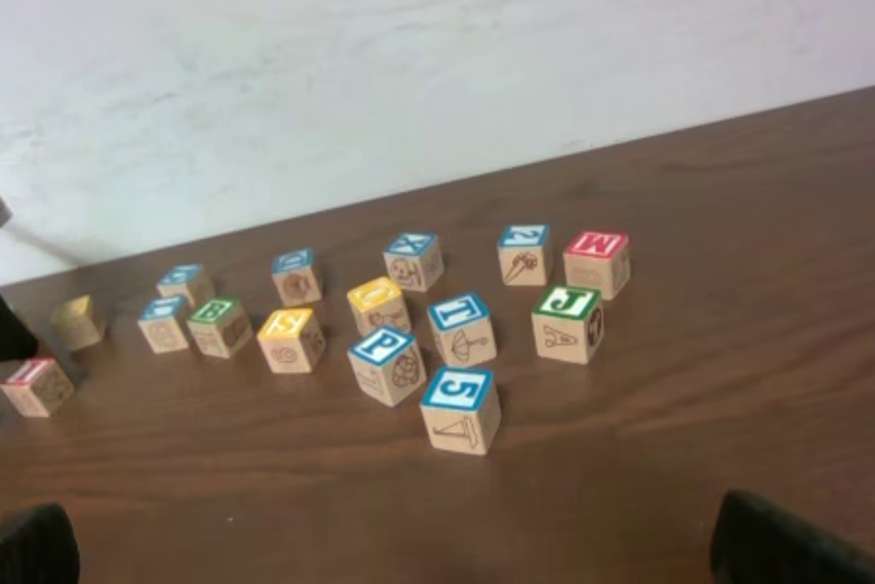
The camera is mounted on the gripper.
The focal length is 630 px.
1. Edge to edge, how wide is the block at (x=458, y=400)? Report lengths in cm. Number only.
3.9
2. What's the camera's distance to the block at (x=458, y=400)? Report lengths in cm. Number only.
30.2
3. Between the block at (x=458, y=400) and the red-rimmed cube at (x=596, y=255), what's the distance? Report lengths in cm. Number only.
14.1
